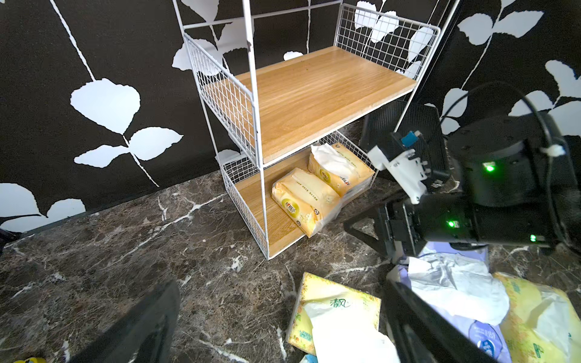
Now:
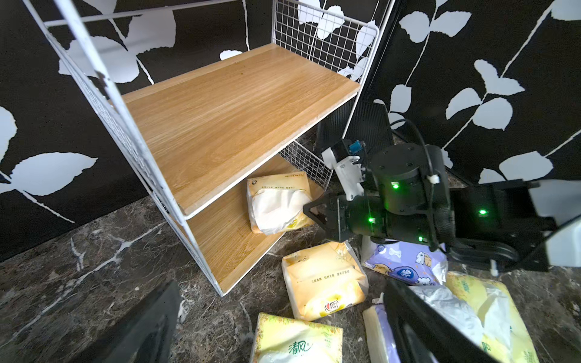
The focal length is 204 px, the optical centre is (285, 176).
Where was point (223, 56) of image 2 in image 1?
[287, 56]
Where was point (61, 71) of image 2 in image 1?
[174, 64]
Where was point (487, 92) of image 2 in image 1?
[561, 95]
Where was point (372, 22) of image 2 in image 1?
[430, 24]
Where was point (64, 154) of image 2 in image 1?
[163, 129]
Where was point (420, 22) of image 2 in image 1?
[482, 24]
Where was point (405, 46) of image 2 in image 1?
[464, 49]
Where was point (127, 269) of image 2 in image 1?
[197, 225]
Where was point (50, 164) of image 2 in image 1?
[154, 136]
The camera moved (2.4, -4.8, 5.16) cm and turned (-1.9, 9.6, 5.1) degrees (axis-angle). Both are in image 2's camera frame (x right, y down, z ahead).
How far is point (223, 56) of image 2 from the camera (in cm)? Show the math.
Same point in image 1: (287, 56)
Lens distortion: small, but non-square pixels can throw off triangulation
Estimated depth ≈ 40.3 cm
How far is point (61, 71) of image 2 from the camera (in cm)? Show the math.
Same point in image 1: (174, 64)
Lens distortion: small, but non-square pixels can throw off triangulation
Estimated depth ≈ 27.8 cm
